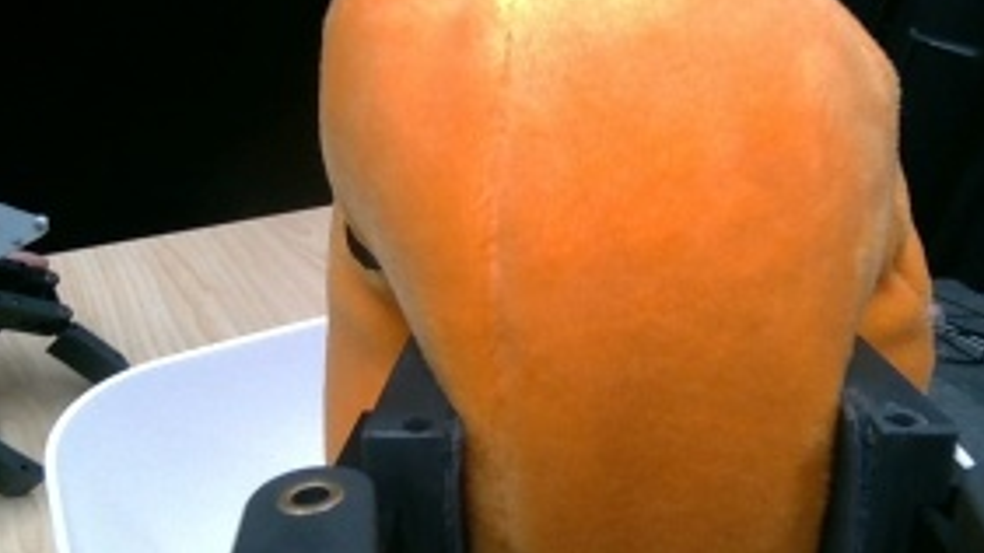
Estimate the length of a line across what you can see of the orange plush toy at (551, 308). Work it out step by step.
Real size ~ 7.7 cm
Edge pixels: (331, 313), (927, 300)
Apparent size = sqrt((927 - 331)**2 + (313 - 300)**2) = 596 px
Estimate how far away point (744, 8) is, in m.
0.07
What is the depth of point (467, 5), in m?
0.07
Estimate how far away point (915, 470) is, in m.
0.07
